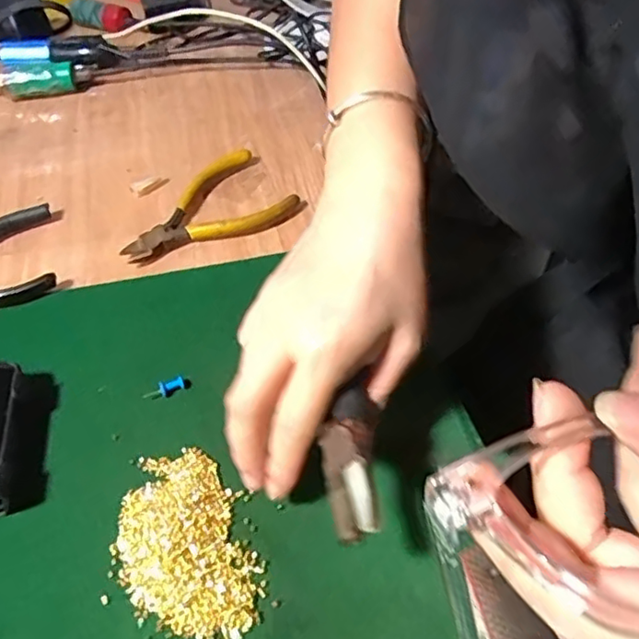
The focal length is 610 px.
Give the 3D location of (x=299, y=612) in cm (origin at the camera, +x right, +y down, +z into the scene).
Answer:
(-0.9, 12.2, 26.5)

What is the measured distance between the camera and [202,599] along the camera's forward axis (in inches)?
10.37

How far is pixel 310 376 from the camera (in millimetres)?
247

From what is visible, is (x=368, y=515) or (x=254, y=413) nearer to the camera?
(x=368, y=515)

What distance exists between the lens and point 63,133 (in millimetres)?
493

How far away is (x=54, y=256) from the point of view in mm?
398

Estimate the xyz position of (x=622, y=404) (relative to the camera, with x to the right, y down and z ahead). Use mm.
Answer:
(75, 21, 157)

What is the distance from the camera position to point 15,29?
0.544 metres

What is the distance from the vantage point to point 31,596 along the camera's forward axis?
27.0 centimetres

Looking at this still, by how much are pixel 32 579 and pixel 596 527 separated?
0.236 meters

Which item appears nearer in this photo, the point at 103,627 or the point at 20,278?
the point at 103,627

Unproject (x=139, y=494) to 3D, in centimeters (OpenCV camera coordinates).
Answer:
(-8.5, 8.2, 29.1)

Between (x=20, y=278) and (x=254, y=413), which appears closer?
(x=254, y=413)

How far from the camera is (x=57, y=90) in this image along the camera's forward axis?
1.679 ft

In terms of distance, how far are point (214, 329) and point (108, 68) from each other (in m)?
0.312

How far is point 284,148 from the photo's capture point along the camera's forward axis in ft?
1.518

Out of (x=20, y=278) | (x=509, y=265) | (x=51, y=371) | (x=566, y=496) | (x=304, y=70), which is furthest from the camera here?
(x=304, y=70)

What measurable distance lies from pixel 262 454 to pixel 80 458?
10.4 cm

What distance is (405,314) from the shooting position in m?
0.258

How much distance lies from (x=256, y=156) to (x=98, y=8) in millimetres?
287

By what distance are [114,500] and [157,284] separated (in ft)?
0.448

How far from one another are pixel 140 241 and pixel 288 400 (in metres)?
0.192

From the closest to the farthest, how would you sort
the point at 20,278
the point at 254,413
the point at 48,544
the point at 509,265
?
the point at 254,413, the point at 48,544, the point at 20,278, the point at 509,265
